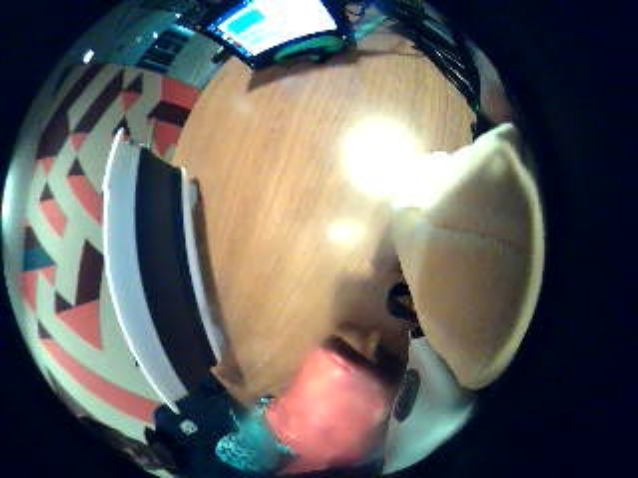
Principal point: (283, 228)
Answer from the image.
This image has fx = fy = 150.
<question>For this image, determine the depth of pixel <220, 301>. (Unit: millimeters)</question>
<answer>That's 195 millimeters.</answer>
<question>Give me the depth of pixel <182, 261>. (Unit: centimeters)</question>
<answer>Its depth is about 17.2 centimeters.</answer>
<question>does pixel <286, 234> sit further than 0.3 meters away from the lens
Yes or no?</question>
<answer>no</answer>
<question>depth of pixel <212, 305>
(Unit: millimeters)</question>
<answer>About 204 millimeters from the camera.</answer>
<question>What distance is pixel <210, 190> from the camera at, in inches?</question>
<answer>It's roughly 7.8 inches from the lens.</answer>
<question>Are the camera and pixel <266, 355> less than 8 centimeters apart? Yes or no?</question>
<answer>no</answer>
